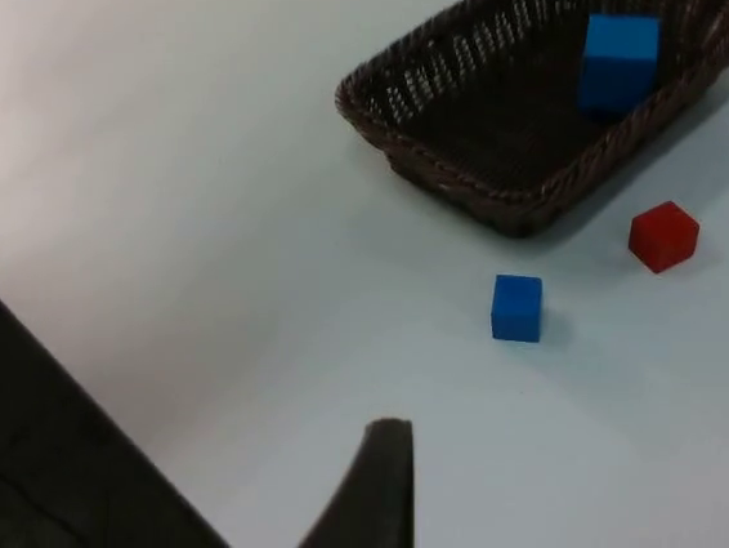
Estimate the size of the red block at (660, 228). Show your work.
Actual size ≈ 3.8 cm
Edge pixels: (650, 209), (677, 262)
Apparent size = √((677 - 650)² + (262 - 209)²) = 59 px
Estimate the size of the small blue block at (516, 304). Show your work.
Actual size ≈ 3.8 cm
Edge pixels: (514, 339), (519, 276)
Apparent size = √((519 - 514)² + (339 - 276)²) = 63 px
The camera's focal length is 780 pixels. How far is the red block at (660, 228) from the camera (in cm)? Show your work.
Distance = focal length · actual size / apparent size = 780 · 3.8 / 59 = 50.2 cm
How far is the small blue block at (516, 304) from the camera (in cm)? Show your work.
Distance = focal length · actual size / apparent size = 780 · 3.8 / 63 = 47.0 cm
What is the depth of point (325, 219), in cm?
56.5
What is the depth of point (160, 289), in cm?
53.5
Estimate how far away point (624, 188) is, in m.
0.56
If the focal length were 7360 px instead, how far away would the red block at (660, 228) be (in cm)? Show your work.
Distance = focal length · actual size / apparent size = 7360 · 3.8 / 59 = 474.0 cm
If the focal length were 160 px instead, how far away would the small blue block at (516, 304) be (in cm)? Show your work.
Distance = focal length · actual size / apparent size = 160 · 3.8 / 63 = 9.7 cm
